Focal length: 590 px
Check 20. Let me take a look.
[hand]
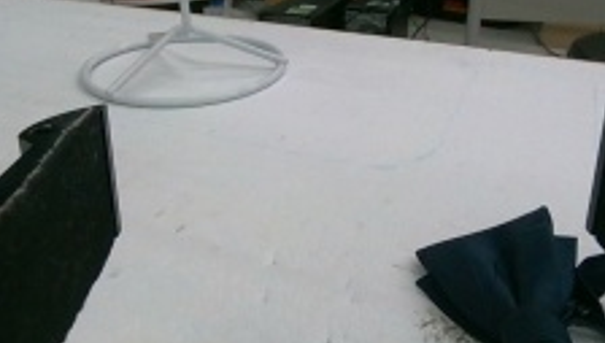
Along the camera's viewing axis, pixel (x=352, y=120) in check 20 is 32.3 centimetres out.
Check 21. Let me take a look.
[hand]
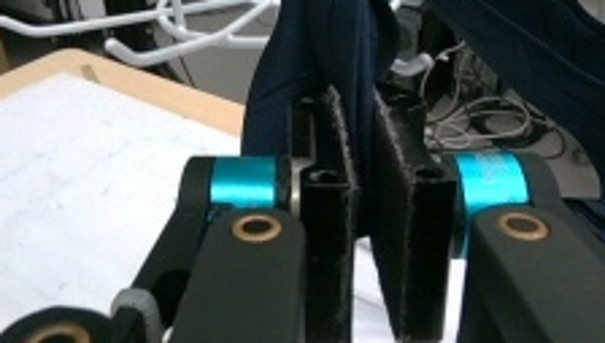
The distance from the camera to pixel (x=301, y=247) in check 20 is 22.4 centimetres.
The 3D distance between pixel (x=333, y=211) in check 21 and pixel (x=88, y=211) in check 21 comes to 40.3 centimetres.
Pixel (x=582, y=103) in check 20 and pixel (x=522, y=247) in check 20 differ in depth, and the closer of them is pixel (x=522, y=247) in check 20.
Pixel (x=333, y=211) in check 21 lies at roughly 8.4 centimetres from the camera.
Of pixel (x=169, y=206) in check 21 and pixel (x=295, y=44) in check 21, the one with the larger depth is pixel (x=169, y=206) in check 21.
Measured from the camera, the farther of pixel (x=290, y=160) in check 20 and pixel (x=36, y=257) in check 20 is pixel (x=290, y=160) in check 20.
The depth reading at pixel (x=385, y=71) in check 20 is 38.9 centimetres.
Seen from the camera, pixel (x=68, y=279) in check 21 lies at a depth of 39.4 centimetres.
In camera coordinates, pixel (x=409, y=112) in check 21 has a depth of 10.0 centimetres.
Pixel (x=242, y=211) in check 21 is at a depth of 7.6 centimetres.
